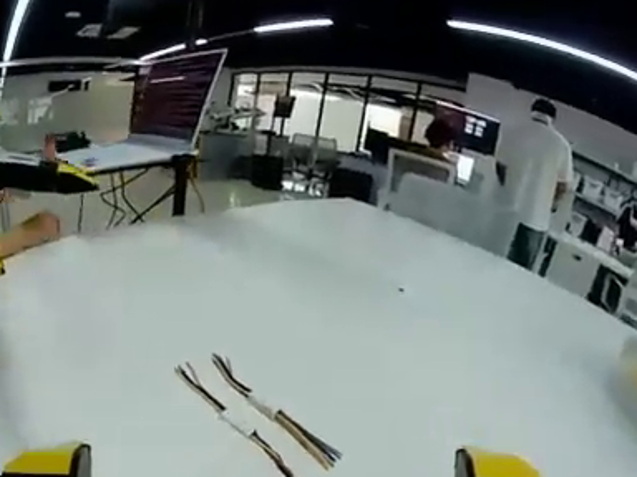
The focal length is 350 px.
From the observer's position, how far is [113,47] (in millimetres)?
4676

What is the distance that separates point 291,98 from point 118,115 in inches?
119.20

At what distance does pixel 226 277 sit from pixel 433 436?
36.0cm

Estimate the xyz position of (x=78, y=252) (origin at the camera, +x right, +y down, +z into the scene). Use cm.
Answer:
(-40.3, 0.9, 49.6)

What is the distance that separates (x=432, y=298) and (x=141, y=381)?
0.48m

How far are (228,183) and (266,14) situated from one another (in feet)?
9.23

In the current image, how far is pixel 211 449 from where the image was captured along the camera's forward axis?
220 millimetres

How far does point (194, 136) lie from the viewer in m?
0.69

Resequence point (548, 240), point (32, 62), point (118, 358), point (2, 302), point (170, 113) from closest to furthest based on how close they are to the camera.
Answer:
point (118, 358), point (2, 302), point (170, 113), point (548, 240), point (32, 62)

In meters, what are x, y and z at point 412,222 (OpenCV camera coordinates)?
(0.319, -0.060, 1.168)

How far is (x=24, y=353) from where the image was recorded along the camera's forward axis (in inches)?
9.81

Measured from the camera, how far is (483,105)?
4.71m

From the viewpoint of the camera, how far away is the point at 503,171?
8.744 ft

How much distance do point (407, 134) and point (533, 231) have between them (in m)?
3.38

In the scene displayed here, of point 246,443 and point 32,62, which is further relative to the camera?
point 32,62

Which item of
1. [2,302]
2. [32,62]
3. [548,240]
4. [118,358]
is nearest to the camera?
[118,358]

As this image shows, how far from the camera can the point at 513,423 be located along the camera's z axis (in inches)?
12.14

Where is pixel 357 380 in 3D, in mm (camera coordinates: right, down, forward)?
(43, 144, 340)

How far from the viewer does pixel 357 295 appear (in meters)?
0.53

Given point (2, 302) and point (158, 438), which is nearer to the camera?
point (158, 438)

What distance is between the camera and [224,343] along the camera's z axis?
1.162 feet

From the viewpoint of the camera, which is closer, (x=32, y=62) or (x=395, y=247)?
(x=395, y=247)

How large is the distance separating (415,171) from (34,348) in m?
2.35
